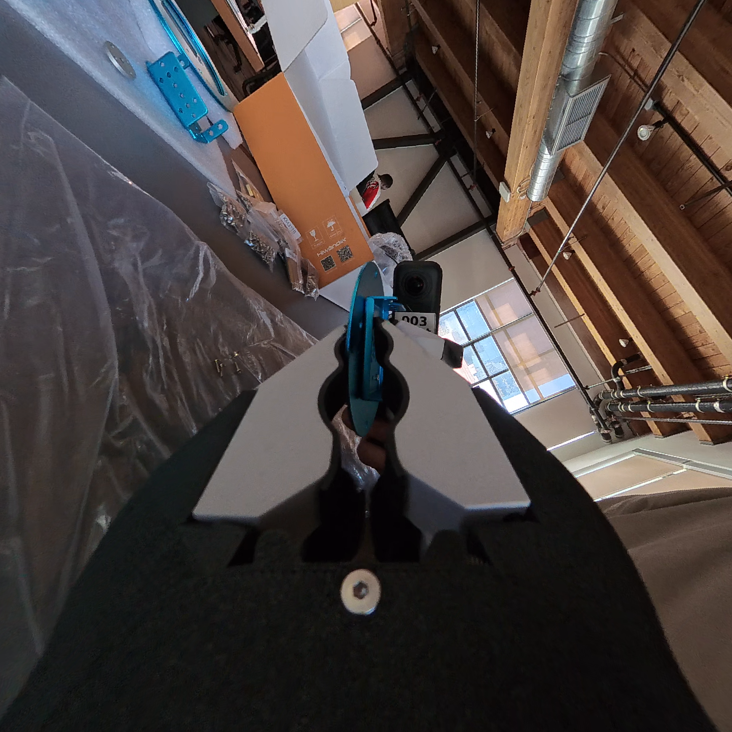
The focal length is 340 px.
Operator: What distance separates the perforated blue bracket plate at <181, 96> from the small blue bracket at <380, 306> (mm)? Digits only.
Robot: 264
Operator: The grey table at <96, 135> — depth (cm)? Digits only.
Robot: 17.2
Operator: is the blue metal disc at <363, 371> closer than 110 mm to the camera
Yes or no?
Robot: no
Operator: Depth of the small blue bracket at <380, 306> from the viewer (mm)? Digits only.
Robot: 143
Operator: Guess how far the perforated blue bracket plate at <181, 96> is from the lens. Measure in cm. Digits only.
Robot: 25.9
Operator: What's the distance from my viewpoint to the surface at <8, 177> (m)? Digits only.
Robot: 0.117
